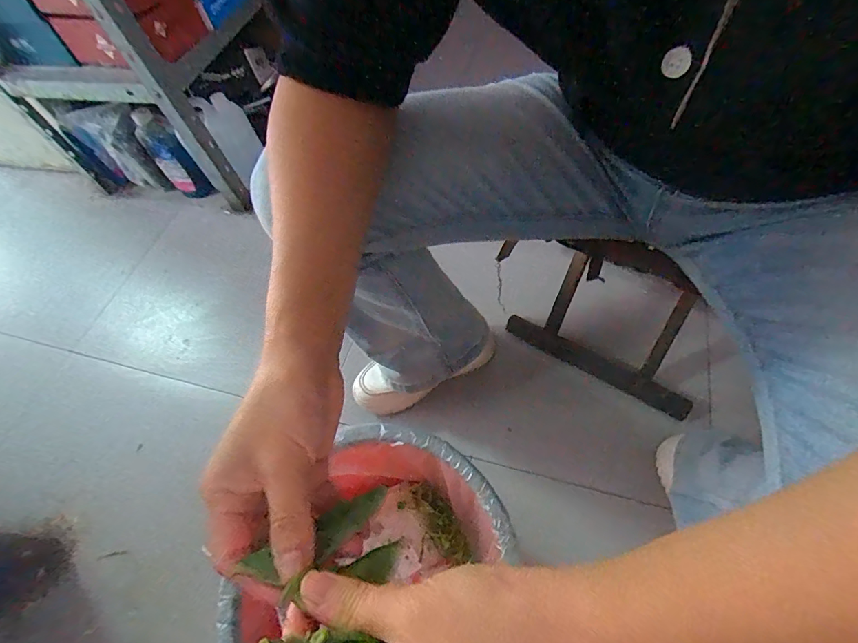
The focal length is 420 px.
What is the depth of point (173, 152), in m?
0.95
